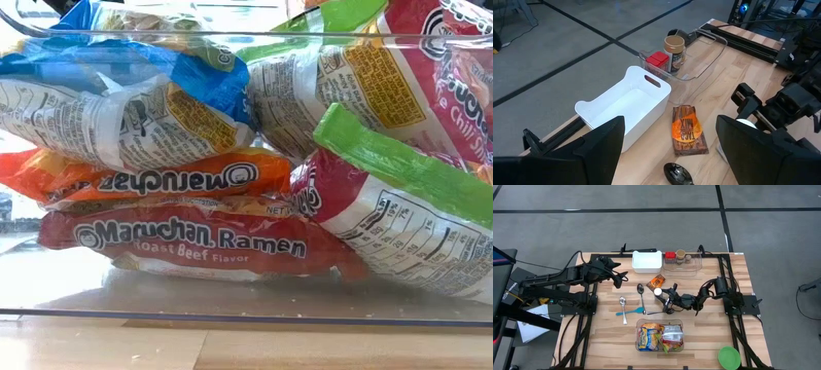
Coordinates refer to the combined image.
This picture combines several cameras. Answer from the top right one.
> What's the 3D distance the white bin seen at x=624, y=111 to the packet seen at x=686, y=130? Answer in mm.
172
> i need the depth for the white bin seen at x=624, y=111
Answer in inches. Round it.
18
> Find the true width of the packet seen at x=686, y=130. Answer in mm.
81
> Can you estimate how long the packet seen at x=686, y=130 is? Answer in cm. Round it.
12
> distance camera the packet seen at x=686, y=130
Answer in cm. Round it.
41
